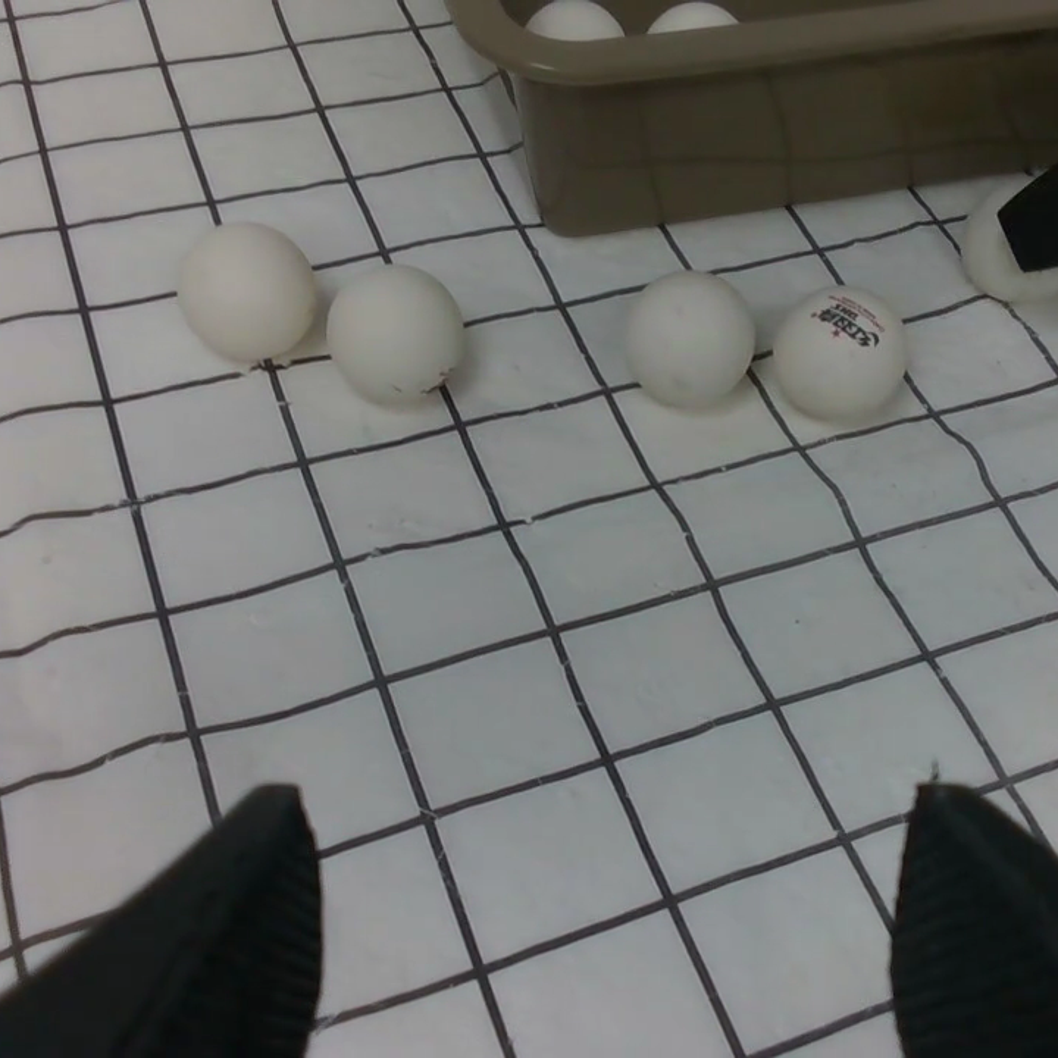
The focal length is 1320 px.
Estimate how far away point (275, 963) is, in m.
0.102
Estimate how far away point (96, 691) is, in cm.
34.2
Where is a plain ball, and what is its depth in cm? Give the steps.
Pixel: (691, 321)
Endpoints: (691, 271), (691, 407)
Span in pixels = 407 - 271 = 136 px
Actual span: about 4.1 cm
Depth = focal length * actual span / span in pixels = 1320 * 4.1 / 136 = 39.8 cm
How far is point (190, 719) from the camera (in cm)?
33.9
